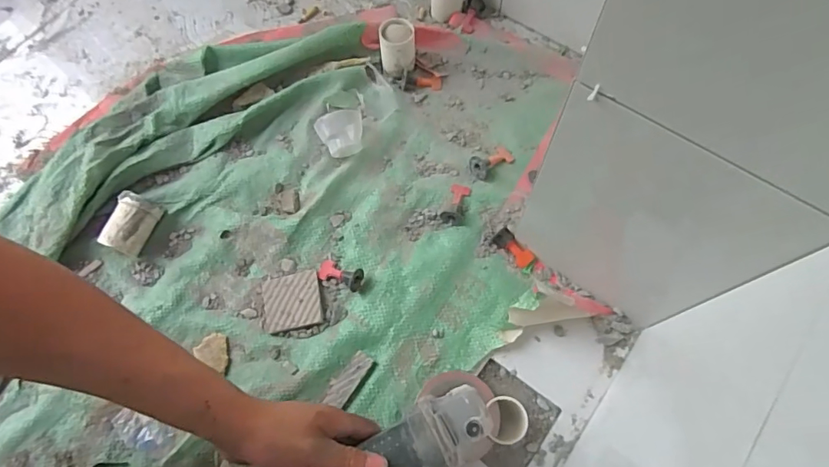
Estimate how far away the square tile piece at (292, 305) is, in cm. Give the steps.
Endpoints: (263, 308), (321, 297)
Physical span ~ 7.5 cm
Span in pixels = sqrt((321 - 263)**2 + (308 - 297)**2) = 59 px
Focal length ~ 490 px
Depth = focal length * physical span / span in pixels = 490 * 7.5 / 59 = 62.3 cm
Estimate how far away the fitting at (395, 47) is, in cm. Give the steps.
Endpoints: (394, 17), (398, 76)
Physical span ~ 8.6 cm
Span in pixels = sqrt((398 - 394)**2 + (76 - 17)**2) = 59 px
Depth = focal length * physical span / span in pixels = 490 * 8.6 / 59 = 71.4 cm
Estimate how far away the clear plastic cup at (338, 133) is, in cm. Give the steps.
Endpoints: (338, 109), (338, 158)
Physical span ~ 6.8 cm
Span in pixels = 158 - 109 = 49 px
Depth = focal length * physical span / span in pixels = 490 * 6.8 / 49 = 68.0 cm
